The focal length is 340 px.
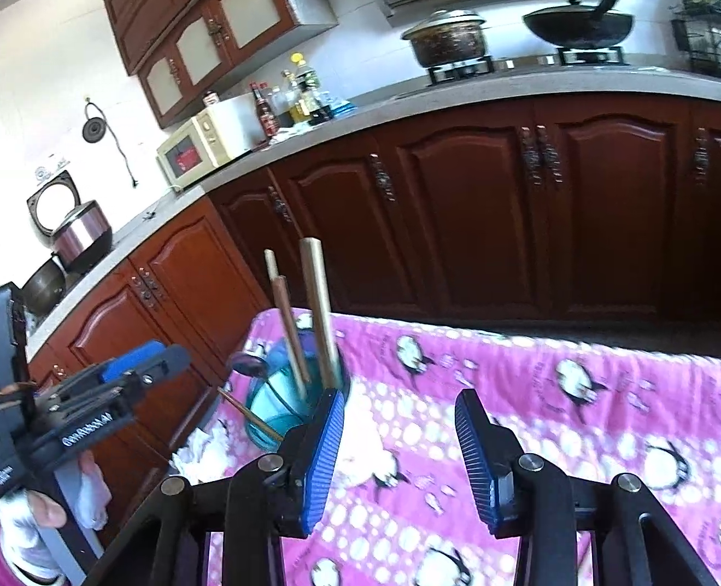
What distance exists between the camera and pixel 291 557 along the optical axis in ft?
0.887

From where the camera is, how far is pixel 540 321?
37.84 inches

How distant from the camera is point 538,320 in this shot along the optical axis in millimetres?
961

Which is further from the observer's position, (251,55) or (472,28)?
(251,55)

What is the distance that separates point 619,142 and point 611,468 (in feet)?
2.253

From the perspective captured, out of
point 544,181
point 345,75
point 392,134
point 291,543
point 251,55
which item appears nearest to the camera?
point 291,543

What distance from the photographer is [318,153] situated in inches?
36.27

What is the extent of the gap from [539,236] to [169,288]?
1233mm

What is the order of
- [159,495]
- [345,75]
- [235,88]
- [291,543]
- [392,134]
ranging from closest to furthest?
1. [159,495]
2. [291,543]
3. [392,134]
4. [345,75]
5. [235,88]

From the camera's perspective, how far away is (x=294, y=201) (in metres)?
1.084

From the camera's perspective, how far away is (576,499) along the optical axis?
56 millimetres

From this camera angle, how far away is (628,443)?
21.6cm

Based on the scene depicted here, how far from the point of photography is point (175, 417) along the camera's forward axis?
3.642 ft

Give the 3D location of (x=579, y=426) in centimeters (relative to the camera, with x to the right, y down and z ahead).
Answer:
(20.9, 12.8, 25.6)

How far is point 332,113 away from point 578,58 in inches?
32.50

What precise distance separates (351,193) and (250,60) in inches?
32.90

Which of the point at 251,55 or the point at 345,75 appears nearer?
the point at 251,55

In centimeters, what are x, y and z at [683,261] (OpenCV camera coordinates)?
(84.3, -10.3, 58.2)

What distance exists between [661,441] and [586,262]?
0.692 metres

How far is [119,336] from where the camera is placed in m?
0.945

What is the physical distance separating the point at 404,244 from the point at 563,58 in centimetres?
76.3

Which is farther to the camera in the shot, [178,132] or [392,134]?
[178,132]

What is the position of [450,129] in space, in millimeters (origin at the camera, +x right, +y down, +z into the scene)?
(204, -395, 720)
